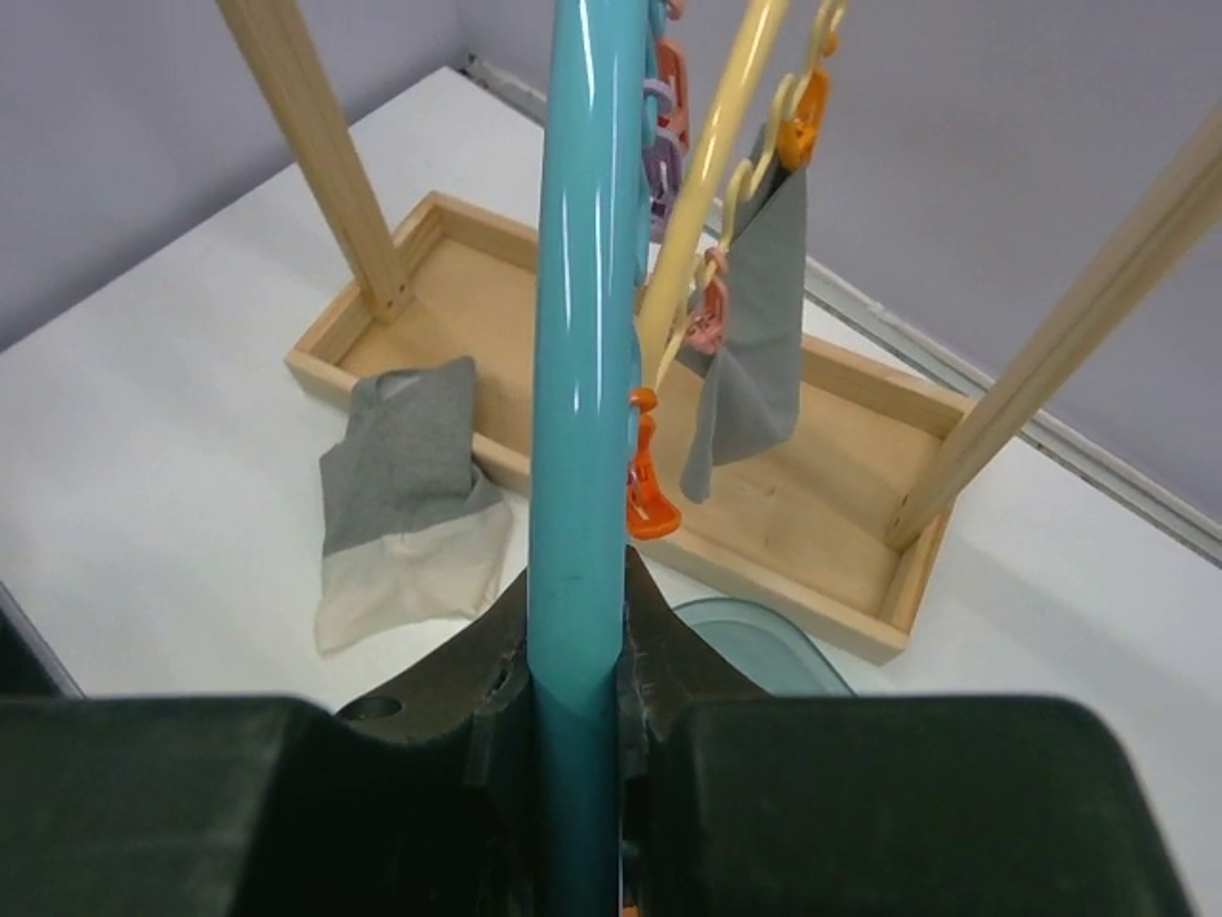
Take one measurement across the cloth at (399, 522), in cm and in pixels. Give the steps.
Physical size ~ 20.9 cm
Edges: (365, 379), (423, 620)
Size in pixels = sqrt((423 - 365)**2 + (620 - 379)**2) = 248 px
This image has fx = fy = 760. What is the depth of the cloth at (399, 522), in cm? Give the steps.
Depth = focal length * physical size / size in pixels = 760 * 20.9 / 248 = 64.0 cm
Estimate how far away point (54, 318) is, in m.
0.768
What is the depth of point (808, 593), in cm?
56.5
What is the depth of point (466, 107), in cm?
89.1
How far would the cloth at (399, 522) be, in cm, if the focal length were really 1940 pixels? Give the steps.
Depth = focal length * physical size / size in pixels = 1940 * 20.9 / 248 = 163.5 cm
